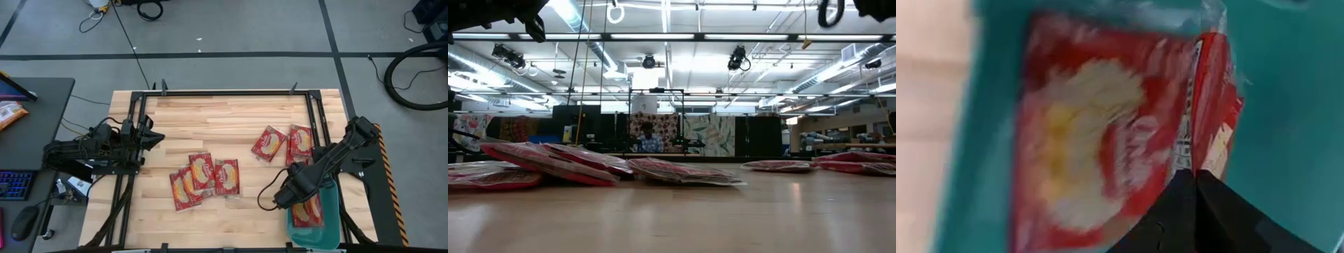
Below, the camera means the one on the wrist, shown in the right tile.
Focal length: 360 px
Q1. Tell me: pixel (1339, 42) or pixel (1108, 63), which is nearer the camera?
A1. pixel (1339, 42)

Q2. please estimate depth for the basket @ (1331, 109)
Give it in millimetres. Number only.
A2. 189

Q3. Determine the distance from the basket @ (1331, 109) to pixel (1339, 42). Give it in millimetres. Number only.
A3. 38

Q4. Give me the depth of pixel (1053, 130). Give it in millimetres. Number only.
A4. 220

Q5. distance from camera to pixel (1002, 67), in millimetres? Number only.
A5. 205

